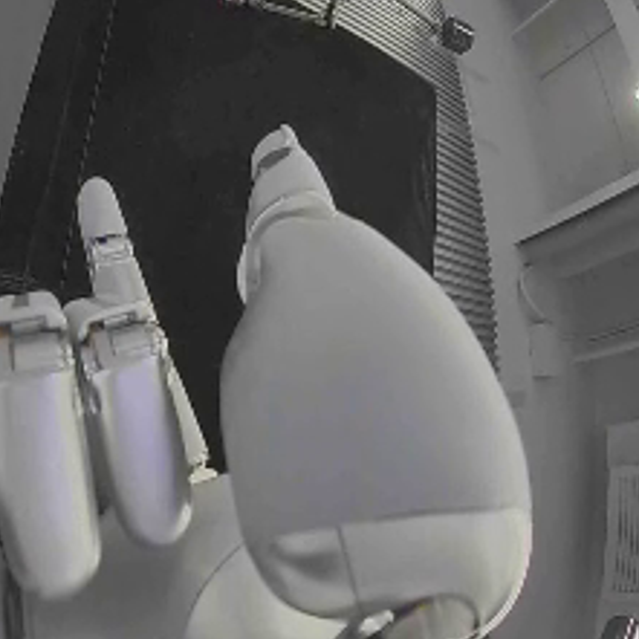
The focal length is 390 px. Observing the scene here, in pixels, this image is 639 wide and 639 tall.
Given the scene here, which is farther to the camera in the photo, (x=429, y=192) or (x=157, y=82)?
(x=429, y=192)

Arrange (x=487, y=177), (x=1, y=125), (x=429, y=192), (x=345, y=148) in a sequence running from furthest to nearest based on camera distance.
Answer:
(x=487, y=177) → (x=429, y=192) → (x=345, y=148) → (x=1, y=125)

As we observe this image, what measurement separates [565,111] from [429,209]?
186.6cm

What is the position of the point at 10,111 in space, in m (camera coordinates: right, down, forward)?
(-0.400, -0.215, 0.368)

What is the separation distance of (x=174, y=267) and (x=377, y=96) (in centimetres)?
89.7

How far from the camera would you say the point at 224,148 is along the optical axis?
94.3 centimetres

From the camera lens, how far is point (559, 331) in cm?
211.8

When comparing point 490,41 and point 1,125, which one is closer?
point 1,125

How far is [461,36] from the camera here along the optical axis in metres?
1.04

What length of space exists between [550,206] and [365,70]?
1.77m

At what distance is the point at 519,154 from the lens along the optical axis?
2210 millimetres

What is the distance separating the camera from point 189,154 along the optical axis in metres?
0.89

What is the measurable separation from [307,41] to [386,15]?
671 mm

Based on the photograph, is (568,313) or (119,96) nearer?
(119,96)

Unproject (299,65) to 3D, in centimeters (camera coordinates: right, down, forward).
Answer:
(-4.2, -62.8, 110.5)

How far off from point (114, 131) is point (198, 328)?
1.407 ft

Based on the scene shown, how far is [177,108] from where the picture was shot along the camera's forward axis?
2.846ft

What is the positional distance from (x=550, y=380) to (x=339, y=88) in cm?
176.2

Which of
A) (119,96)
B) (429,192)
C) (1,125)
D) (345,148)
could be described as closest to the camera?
(1,125)

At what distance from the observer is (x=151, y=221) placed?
82.4 cm

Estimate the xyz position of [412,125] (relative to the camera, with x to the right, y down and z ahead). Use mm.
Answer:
(374, -578, 1421)

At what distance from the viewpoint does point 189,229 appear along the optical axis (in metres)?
0.88

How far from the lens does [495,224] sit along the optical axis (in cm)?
191.2
